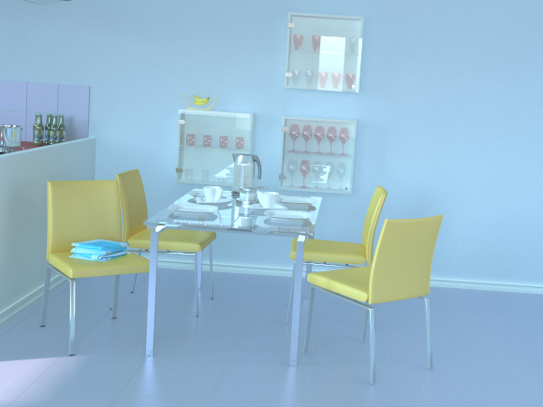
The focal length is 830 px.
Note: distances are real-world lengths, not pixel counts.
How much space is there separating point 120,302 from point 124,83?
4.82ft

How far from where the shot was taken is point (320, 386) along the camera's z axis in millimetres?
3413

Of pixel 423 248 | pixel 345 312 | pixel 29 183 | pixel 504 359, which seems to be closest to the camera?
pixel 423 248

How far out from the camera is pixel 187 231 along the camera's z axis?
459 cm

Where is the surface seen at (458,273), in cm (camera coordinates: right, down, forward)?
(118, 45, 520)

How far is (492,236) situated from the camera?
5151 mm

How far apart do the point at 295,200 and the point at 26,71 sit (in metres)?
2.01

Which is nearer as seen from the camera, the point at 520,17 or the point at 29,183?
the point at 29,183

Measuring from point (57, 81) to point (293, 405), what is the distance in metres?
2.94

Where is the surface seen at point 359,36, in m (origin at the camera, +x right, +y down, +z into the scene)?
(0.53, -0.99, 4.90)

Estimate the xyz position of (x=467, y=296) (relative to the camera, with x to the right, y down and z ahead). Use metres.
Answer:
(1.20, 0.57, 5.02)

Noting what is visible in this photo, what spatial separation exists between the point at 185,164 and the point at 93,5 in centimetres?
114

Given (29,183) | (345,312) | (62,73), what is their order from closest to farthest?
(29,183) → (345,312) → (62,73)

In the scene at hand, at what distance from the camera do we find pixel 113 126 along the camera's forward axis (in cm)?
529

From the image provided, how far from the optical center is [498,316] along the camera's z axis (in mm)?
4590

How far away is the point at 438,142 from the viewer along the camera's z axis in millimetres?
5100

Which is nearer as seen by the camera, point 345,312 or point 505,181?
point 345,312

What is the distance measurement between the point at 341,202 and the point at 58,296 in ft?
5.82

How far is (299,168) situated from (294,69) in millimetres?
599

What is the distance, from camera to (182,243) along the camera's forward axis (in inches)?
169

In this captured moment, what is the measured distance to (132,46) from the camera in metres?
5.20

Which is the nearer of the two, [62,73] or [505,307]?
[505,307]

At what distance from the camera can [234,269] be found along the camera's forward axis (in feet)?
17.5
